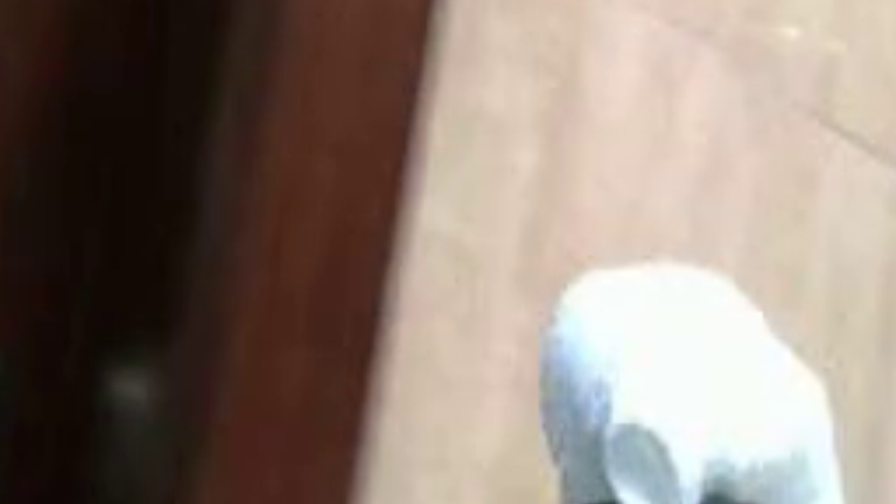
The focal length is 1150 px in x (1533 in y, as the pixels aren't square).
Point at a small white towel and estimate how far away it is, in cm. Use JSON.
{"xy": [677, 397], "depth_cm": 19.4}
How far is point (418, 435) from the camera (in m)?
0.480
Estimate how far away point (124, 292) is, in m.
0.455
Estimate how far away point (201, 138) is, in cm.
44.1
